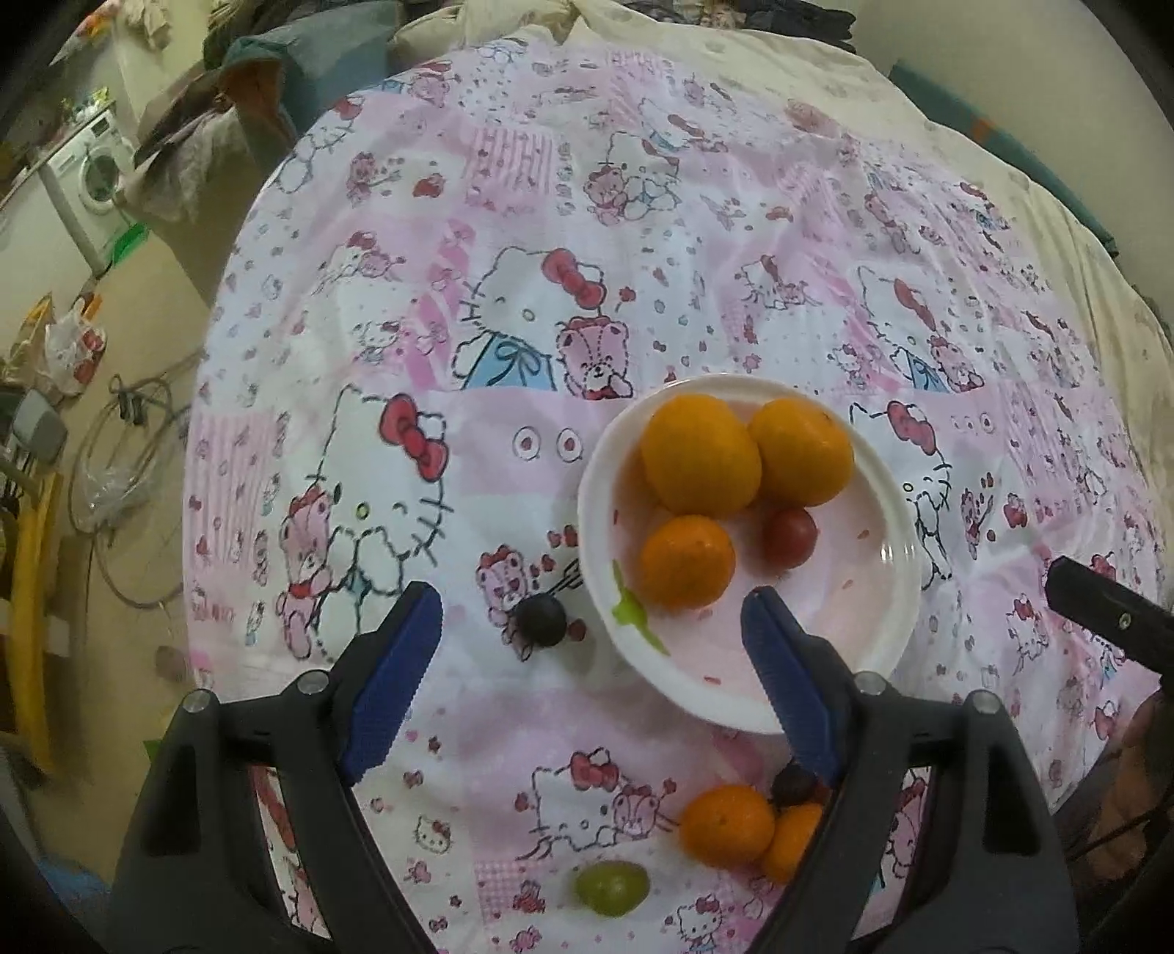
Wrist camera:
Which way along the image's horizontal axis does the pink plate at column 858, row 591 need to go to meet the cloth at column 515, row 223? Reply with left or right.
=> left
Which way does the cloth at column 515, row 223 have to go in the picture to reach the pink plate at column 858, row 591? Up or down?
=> down
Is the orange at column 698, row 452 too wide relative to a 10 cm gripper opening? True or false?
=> false
